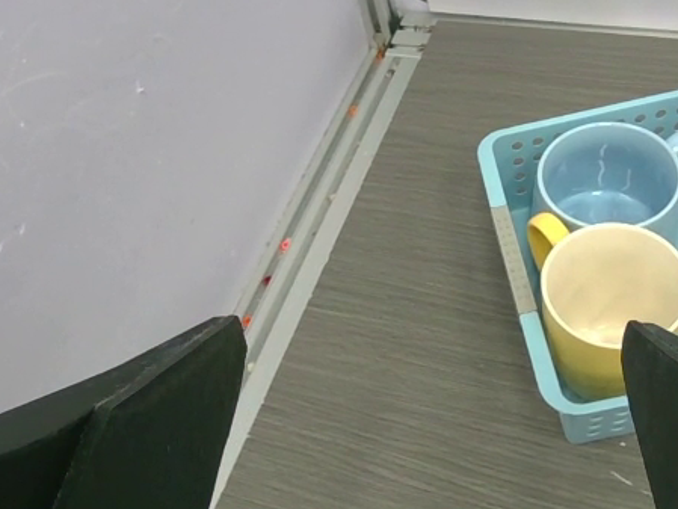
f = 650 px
(1) Which is nearer to us in this shot, the spot at pixel (298,249) or the spot at pixel (316,429)?
Solution: the spot at pixel (316,429)
(2) For this image, determine the depth of the spot at pixel (82,271).
Solution: Around 43.3 cm.
(3) Need the closer of the spot at pixel (194,426) and the spot at pixel (677,185) to the camera.
Solution: The spot at pixel (194,426), it seems.
(4) What's the camera depth reading for the spot at pixel (637,419)?
Solution: Roughly 13.1 cm from the viewpoint.
(5) Check whether the distance from the camera to the spot at pixel (24,252) exceeds 20 cm.
Solution: Yes.
(6) I'd like to know the distance between the spot at pixel (677,185) and the spot at pixel (24,252).
Solution: Roughly 38.4 cm in a straight line.
